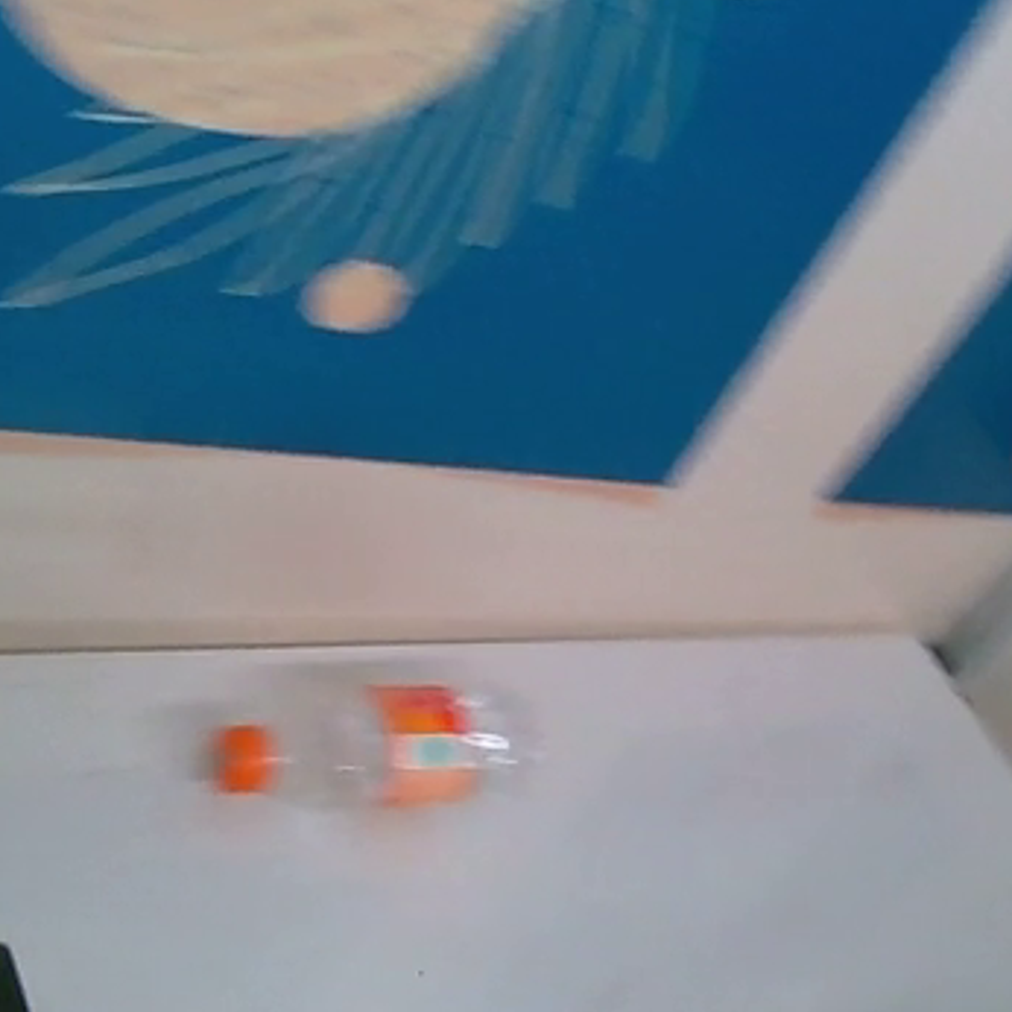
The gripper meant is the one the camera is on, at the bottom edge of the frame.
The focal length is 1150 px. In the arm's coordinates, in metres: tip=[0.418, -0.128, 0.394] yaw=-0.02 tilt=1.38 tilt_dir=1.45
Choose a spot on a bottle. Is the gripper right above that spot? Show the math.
Bottle: pixel (390, 744)
Where the gripper would land: below the picture
Offset right in the picture ≈ 0.053 m
Offset up in the picture ≈ 0.317 m
Picture right, in the arm's axes = (cos(yaw), sin(yaw)) = (cos(-0.02), sin(-0.02)) = (1.000, -0.020)
Picture up, in the arm's axes = (-sin(yaw), cos(yaw)) = (0.020, 1.000)
Move = offset right × picture right + offset up × picture up = 0.053 × (1.000, -0.020) + 0.317 × (0.020, 1.000) = (0.059, 0.316) m
New position = tip + move = (0.418, -0.128) + (0.059, 0.316) = (0.477, 0.188) m
Distance to move = √(0.059² + 0.316²) = 0.321 m
Lined up (within 0.02 m)? 0.321 ≥ 0.02, so no
